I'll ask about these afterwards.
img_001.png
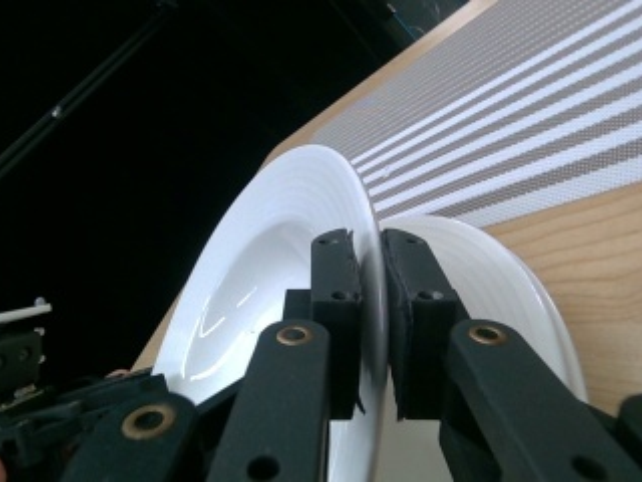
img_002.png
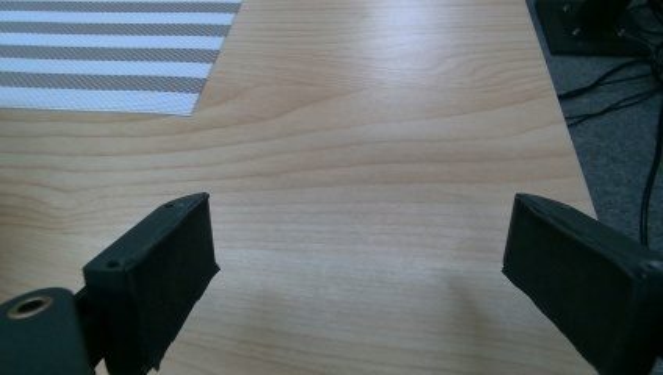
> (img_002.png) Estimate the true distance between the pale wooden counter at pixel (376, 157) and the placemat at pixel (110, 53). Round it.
16 cm
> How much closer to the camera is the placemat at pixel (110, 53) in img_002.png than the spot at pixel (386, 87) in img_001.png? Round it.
33 cm
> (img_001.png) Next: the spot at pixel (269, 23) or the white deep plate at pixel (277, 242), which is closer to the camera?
the white deep plate at pixel (277, 242)
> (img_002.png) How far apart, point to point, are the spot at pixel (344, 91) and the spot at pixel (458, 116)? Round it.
6 cm
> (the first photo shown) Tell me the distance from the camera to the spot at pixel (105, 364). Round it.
131 cm
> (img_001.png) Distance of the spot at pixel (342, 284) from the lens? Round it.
8 cm
